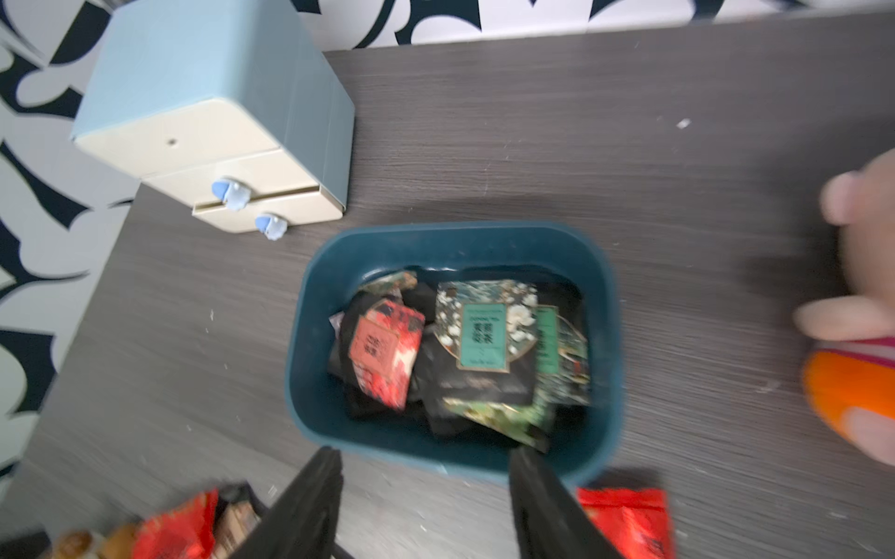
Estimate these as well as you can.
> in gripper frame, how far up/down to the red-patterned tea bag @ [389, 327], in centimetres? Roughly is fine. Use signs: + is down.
6
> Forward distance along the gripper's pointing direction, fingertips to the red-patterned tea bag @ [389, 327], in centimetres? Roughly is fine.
15
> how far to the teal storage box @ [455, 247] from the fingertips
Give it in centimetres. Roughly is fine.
19
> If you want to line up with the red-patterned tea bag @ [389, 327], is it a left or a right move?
left
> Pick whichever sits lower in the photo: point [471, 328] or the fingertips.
the fingertips
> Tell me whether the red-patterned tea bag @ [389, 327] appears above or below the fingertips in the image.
above
